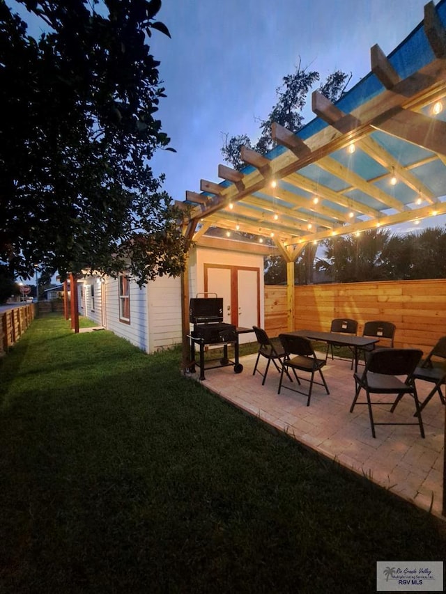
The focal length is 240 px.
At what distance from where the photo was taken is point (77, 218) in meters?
1.51

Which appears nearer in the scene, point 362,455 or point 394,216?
point 362,455

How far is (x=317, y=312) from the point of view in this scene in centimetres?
743

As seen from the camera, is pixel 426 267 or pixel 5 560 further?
pixel 426 267

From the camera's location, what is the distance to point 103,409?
316cm

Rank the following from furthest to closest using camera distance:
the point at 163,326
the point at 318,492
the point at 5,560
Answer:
1. the point at 163,326
2. the point at 318,492
3. the point at 5,560

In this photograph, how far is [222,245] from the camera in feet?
20.6

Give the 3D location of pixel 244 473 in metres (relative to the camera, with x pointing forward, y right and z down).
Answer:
(1.99, 0.18, 1.44)

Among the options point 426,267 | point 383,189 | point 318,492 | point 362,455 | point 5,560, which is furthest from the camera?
point 426,267

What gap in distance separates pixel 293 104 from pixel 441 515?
13.3 meters

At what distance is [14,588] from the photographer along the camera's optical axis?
1.23m

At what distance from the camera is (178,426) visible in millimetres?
2719

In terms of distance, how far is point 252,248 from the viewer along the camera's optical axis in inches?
277

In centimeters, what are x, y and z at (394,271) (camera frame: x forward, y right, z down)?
(980, 688, -104)

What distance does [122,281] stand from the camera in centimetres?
802

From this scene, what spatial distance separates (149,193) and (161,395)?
2.76 metres

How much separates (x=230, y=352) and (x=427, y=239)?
8728 millimetres

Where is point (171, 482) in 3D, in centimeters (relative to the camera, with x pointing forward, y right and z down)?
(191, -40, 146)

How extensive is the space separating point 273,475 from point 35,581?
1.54 metres

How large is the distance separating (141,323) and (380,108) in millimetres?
6177

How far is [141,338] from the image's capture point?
6.59 meters

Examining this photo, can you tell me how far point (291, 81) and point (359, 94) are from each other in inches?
437

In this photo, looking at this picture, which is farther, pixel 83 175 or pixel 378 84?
pixel 378 84
